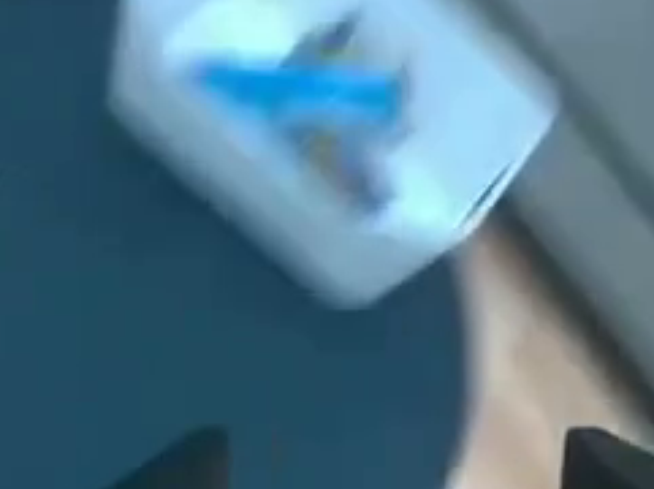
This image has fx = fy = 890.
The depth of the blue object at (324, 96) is 17.8 inches.
